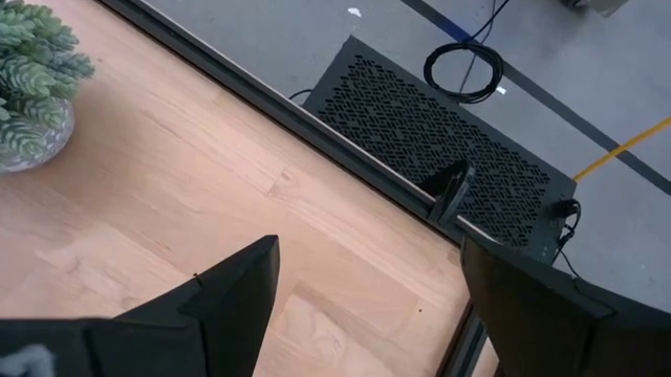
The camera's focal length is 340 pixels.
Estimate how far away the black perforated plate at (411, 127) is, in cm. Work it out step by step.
Actual size ≈ 58.3 cm
Edge pixels: (326, 72), (559, 225)
Size in pixels = √((559 − 326)² + (225 − 72)²) = 279 px
Depth = focal length × actual size / size in pixels = 340 × 58.3 / 279 = 71.0 cm
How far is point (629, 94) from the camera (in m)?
1.611
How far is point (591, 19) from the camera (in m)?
1.672
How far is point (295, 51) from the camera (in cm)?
131.8
